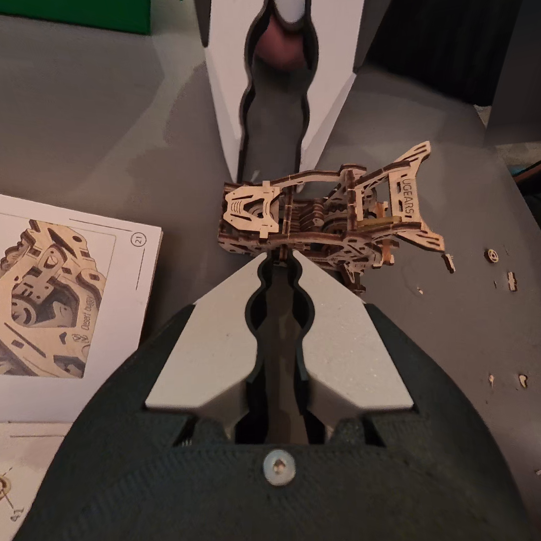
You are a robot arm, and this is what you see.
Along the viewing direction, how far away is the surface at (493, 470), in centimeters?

around 4.9cm

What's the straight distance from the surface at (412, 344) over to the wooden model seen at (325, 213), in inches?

around 3.6in

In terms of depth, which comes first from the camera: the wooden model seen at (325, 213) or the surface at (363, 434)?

the surface at (363, 434)

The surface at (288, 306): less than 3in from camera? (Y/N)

N

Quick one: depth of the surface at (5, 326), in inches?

around 4.1in

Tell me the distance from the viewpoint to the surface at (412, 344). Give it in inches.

around 3.0in

